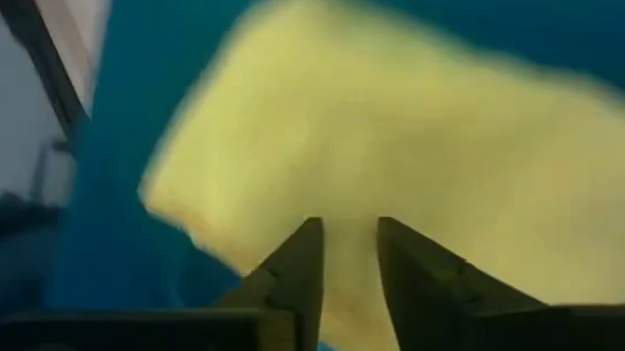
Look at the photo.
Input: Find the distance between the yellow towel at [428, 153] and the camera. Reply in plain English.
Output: Somewhere near 11.6cm.
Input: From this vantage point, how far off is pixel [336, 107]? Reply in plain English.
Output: It's roughly 12.3cm from the lens.
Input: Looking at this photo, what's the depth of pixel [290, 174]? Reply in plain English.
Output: It's about 12.2cm away.
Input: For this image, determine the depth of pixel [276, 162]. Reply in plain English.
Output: That's 12.3cm.
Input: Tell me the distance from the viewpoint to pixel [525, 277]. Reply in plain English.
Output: 10.8cm.
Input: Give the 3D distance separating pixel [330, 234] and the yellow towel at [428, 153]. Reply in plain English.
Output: About 4.0cm, straight-line.
